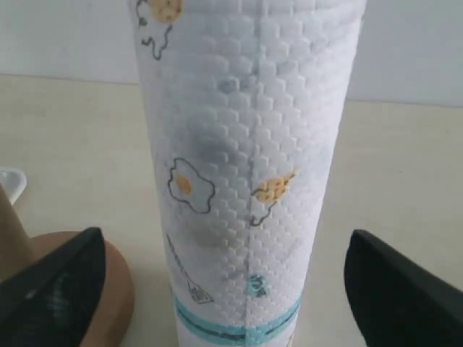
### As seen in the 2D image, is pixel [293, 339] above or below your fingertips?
below

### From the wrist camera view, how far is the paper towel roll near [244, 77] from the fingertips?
5.8 centimeters

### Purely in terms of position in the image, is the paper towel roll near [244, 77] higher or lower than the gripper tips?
higher

